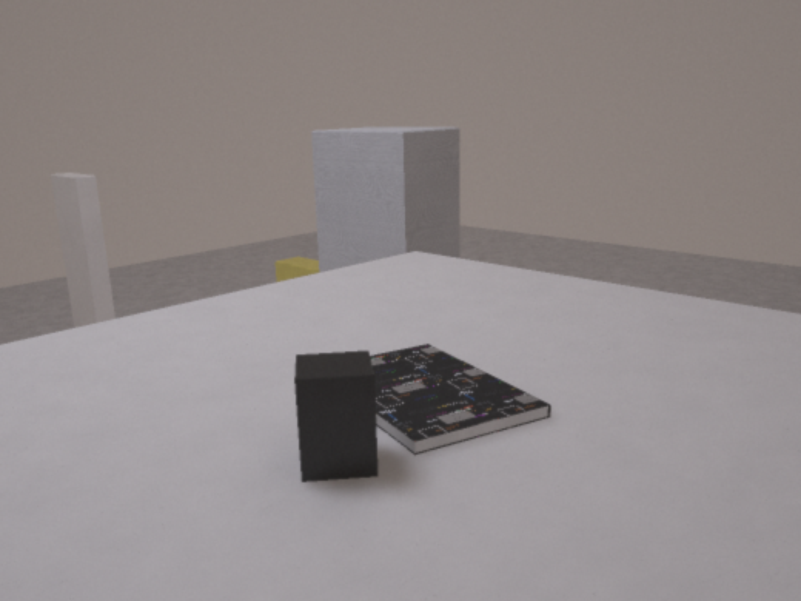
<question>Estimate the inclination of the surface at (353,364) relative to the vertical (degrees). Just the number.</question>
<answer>90</answer>
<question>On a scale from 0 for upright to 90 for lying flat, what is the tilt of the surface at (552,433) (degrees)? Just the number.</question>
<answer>90</answer>
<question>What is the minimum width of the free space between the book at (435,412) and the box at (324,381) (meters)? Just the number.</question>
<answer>0.024</answer>
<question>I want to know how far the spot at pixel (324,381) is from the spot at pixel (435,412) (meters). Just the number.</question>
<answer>0.168</answer>
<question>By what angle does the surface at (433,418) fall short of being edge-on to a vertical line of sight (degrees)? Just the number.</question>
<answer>90</answer>
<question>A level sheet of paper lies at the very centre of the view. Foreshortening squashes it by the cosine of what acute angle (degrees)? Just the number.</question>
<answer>75</answer>
